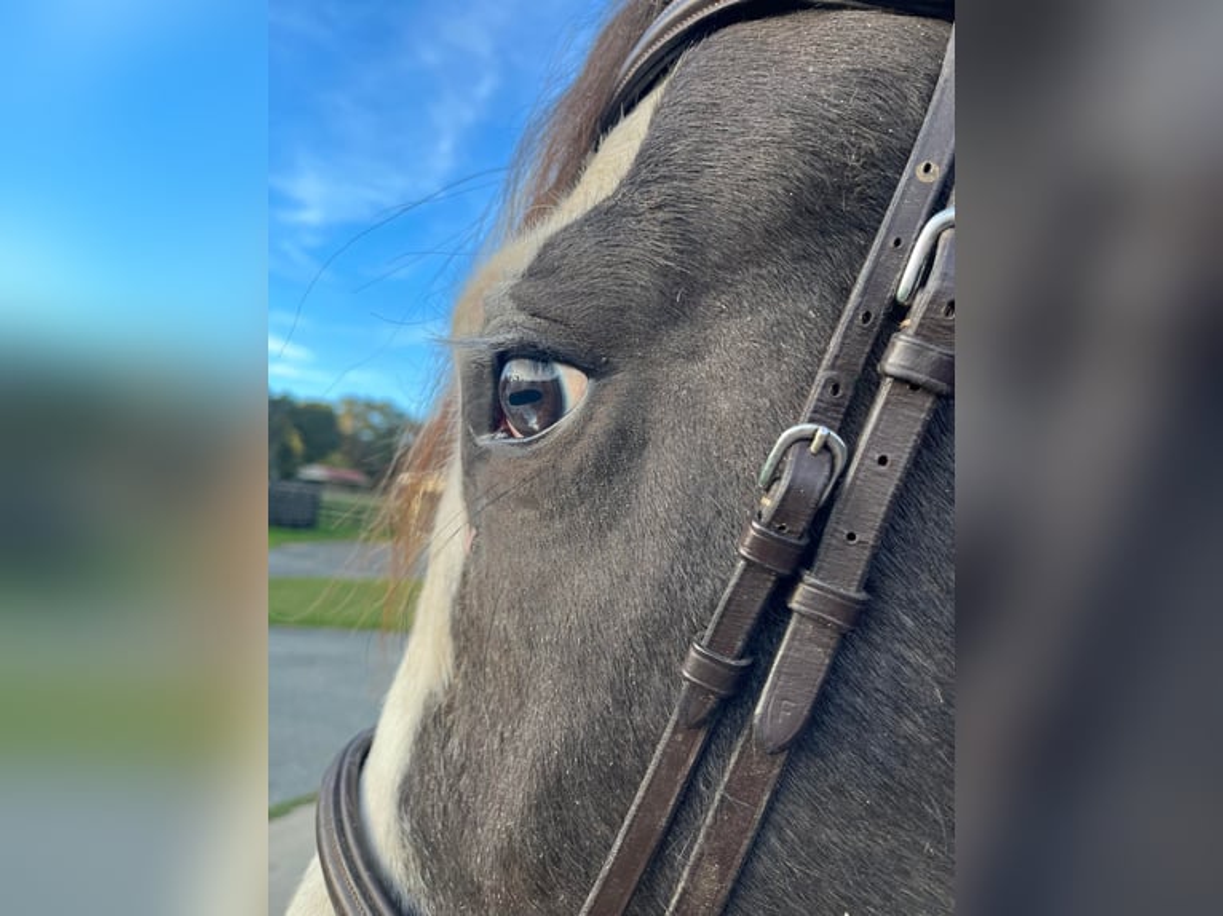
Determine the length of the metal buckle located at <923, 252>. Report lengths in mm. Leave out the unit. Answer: 26
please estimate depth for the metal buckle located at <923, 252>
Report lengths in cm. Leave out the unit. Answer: 24.4
